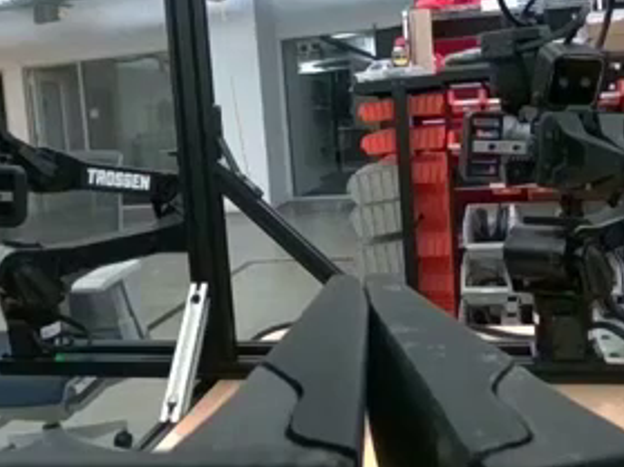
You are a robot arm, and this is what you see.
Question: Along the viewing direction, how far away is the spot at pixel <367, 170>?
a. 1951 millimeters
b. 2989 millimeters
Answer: b

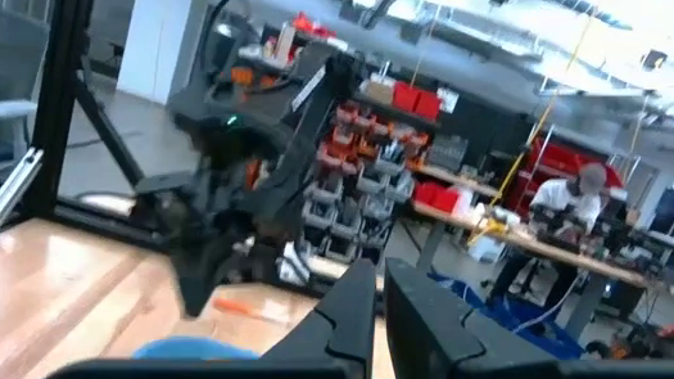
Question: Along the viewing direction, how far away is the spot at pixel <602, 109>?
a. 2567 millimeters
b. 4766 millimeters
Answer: b

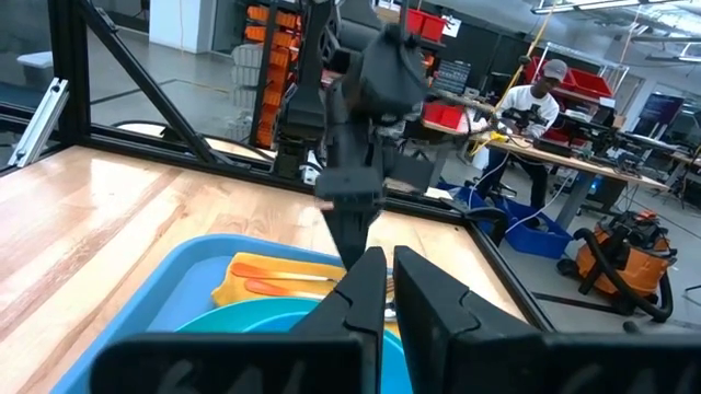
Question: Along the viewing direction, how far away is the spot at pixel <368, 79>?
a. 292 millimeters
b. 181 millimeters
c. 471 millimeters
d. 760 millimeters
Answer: a

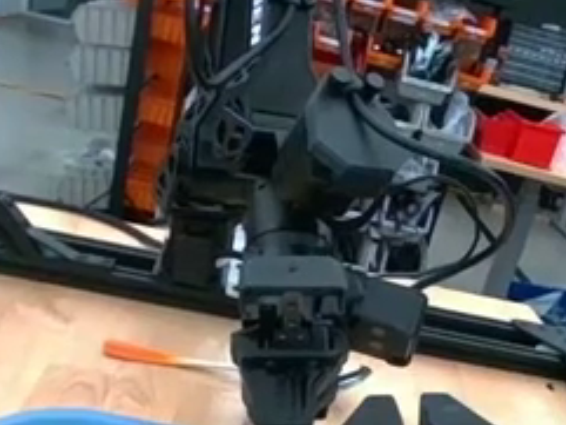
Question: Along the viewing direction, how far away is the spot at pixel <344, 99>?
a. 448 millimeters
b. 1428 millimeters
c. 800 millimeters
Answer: a

